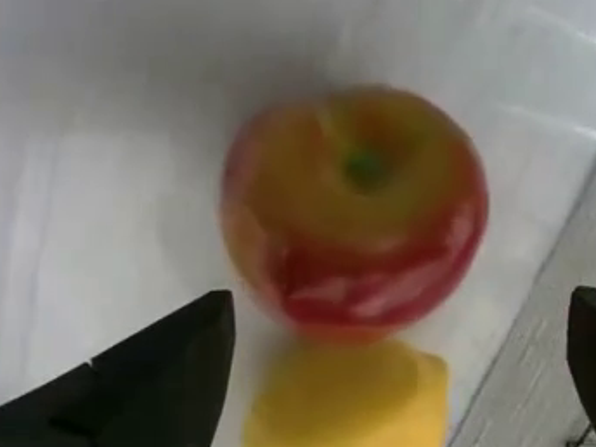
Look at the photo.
Q: When handing tools across in bottom-to-top image order, which of the yellow lemon or the red apple passes over first?
A: The yellow lemon.
Q: Ranked by vertical place in the image, with rank 1 nearest the top edge, which of the yellow lemon or the red apple has the lower-numbered rank?
A: The red apple.
